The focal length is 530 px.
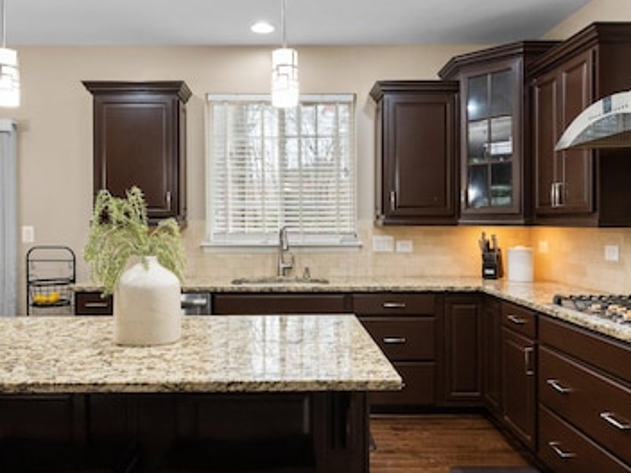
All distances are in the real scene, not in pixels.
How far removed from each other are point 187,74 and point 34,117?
1.26m

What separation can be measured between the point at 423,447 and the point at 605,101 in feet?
6.93

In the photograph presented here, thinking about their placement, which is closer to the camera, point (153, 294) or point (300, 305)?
point (153, 294)

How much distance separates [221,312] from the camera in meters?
3.56

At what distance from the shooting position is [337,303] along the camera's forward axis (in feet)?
11.8

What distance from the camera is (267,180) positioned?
419cm

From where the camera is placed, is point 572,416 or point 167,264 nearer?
point 167,264

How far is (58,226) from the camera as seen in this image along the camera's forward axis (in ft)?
13.4

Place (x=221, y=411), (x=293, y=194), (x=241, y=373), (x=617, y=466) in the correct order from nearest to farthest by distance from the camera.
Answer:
1. (x=241, y=373)
2. (x=221, y=411)
3. (x=617, y=466)
4. (x=293, y=194)

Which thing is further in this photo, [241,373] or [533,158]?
[533,158]

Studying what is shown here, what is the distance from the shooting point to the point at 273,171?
165 inches

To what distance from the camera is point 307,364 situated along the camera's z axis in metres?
1.51

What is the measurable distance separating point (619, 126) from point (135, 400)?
2344mm

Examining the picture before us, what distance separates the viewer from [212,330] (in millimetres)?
2003

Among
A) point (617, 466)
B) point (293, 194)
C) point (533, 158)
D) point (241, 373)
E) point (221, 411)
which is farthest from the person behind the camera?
point (293, 194)

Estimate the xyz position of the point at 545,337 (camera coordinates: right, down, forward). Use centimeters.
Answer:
(116, 51, 275)

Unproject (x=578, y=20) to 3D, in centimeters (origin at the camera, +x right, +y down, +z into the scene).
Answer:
(176, -146, 364)

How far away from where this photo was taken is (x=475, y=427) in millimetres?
3525

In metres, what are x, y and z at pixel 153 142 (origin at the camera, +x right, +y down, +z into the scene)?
(-1.19, -0.68, 3.75)

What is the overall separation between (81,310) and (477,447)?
2736mm

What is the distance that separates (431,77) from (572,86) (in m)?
1.40

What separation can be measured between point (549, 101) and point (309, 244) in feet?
6.40

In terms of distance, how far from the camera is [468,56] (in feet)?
12.1
